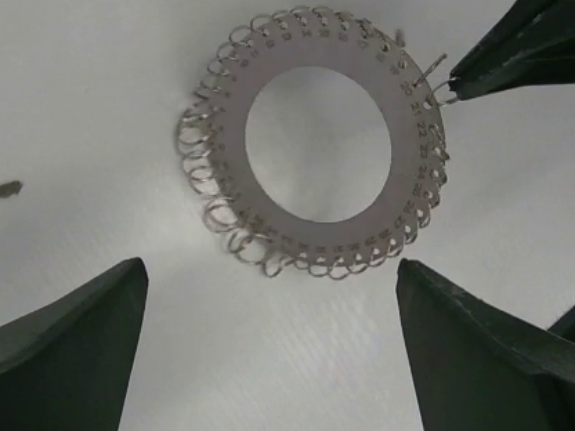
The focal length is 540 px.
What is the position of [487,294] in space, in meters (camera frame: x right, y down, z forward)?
(0.140, 0.056, 0.382)

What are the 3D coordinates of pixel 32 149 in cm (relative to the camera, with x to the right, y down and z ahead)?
(-14.3, -3.7, 29.9)

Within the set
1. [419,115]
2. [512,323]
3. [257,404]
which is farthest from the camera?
[257,404]

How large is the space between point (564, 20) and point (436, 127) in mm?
75

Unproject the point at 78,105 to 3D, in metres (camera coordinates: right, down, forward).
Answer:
(-0.120, -0.063, 0.307)

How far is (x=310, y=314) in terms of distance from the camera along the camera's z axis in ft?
1.126

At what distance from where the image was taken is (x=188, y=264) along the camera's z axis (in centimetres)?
32.2

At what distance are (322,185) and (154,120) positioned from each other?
0.112m

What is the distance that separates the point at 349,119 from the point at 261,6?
9.1 centimetres

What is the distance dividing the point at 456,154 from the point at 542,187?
75mm

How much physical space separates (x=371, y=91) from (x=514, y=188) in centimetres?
17.8

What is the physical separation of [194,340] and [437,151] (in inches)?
6.91

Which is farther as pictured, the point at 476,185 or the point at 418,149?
the point at 476,185

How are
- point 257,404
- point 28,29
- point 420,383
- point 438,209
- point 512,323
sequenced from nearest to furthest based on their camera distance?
point 512,323
point 420,383
point 28,29
point 257,404
point 438,209

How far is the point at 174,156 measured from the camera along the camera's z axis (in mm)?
322

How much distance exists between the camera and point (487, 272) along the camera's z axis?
1.255 feet

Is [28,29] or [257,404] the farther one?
[257,404]

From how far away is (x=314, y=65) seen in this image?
27.8cm

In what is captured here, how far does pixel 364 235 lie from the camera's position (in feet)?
0.966

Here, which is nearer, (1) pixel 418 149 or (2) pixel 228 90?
(1) pixel 418 149

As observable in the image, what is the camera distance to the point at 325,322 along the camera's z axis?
13.62 inches

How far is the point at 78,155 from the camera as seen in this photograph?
1.005 ft

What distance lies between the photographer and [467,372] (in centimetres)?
9.8
